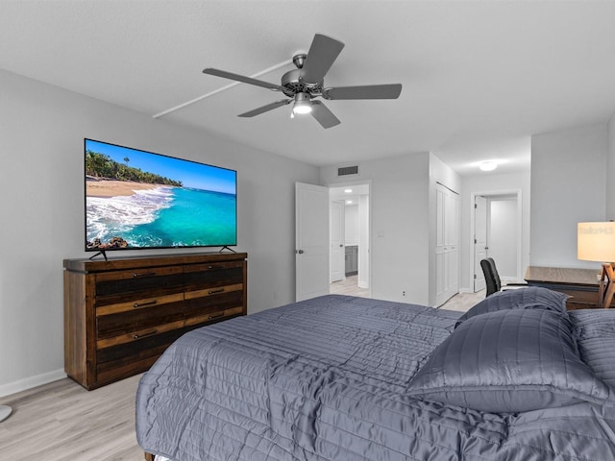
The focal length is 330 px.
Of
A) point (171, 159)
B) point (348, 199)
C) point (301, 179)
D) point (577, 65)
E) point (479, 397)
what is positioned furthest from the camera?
point (348, 199)

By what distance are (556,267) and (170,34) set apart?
4482mm

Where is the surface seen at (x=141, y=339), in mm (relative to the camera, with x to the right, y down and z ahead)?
(-1467, 965, 2883)

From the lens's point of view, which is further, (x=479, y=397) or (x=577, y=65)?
(x=577, y=65)

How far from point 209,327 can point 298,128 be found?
270 cm

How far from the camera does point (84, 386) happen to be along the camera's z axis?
2.61m

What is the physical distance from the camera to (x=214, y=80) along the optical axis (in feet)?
8.78

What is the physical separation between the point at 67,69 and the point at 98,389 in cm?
252

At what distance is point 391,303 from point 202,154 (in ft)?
9.60

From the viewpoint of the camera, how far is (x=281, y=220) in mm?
5203

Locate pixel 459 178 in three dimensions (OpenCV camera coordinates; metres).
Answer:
(3.20, -1.10, 6.84)

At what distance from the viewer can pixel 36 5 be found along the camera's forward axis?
1.80m

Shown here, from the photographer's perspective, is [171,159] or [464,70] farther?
[171,159]

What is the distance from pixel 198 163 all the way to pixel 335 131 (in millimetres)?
1685

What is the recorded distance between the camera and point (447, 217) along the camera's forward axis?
235 inches

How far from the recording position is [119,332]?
8.96 feet

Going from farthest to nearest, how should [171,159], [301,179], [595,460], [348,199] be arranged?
[348,199] → [301,179] → [171,159] → [595,460]

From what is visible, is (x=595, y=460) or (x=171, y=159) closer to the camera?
(x=595, y=460)

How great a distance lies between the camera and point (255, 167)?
189 inches

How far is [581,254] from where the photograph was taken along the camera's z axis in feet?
8.20

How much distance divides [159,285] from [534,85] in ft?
12.3

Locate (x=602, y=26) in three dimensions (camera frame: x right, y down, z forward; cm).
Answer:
(178, -123, 197)

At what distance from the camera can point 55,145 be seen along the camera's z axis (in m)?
2.81
